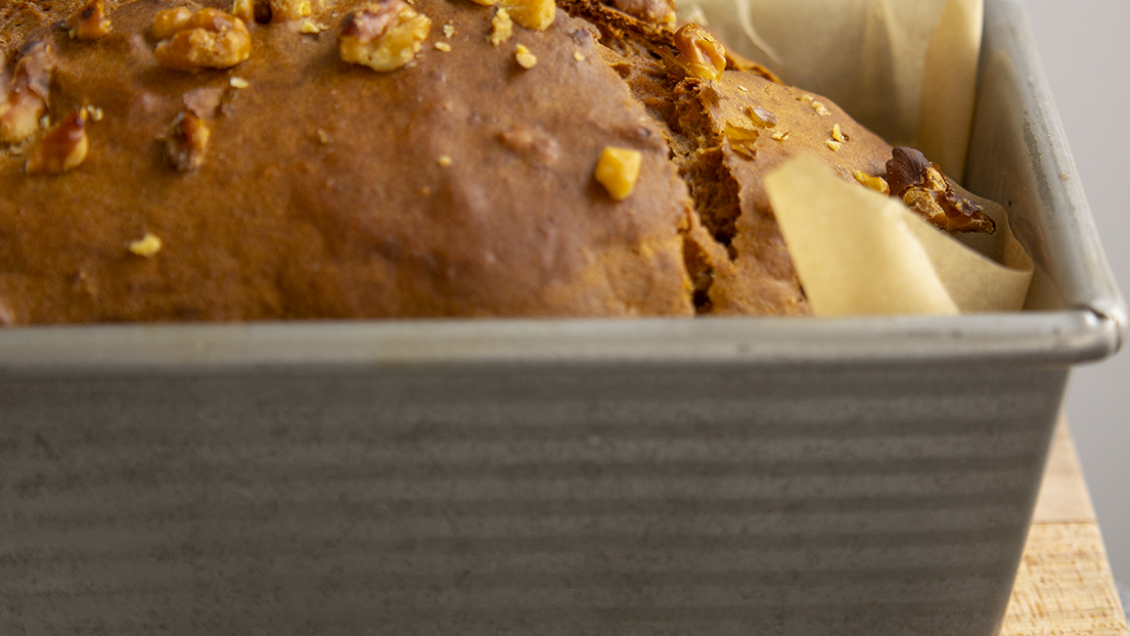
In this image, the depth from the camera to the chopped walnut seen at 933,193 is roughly 32.5 centimeters.
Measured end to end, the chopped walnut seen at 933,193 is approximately 2.0 centimeters.
